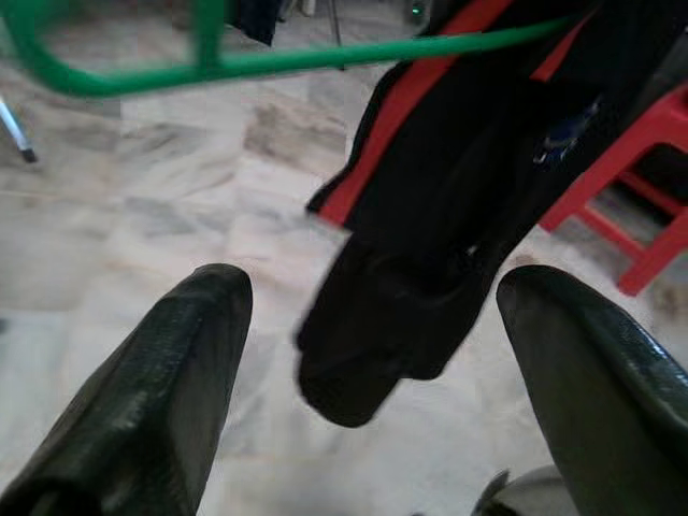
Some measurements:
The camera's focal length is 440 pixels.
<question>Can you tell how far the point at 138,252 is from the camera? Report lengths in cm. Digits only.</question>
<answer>94.3</answer>
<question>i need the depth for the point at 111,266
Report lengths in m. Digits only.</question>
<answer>0.910</answer>
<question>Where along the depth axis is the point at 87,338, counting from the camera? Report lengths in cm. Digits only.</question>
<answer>82.9</answer>
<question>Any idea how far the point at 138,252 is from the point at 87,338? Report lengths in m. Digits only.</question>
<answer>0.208</answer>
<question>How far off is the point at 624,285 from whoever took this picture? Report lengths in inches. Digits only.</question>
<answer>48.2</answer>
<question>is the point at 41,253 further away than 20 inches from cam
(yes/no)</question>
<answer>yes</answer>
